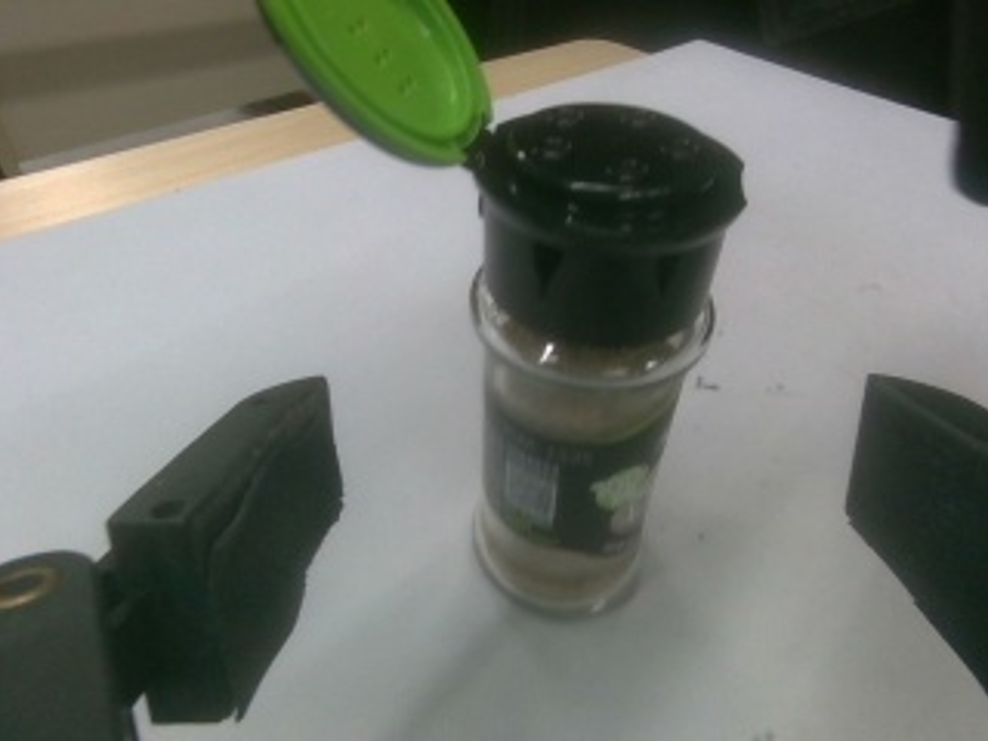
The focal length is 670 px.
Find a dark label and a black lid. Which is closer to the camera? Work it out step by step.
Dark label: at (566, 489), depth ≈ 12.5 cm
Black lid: at (612, 186), depth ≈ 9.1 cm
Depths: 9.1 < 12.5
Closer: black lid
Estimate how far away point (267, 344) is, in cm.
22.1
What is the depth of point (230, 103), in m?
1.36
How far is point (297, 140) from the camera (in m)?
0.39
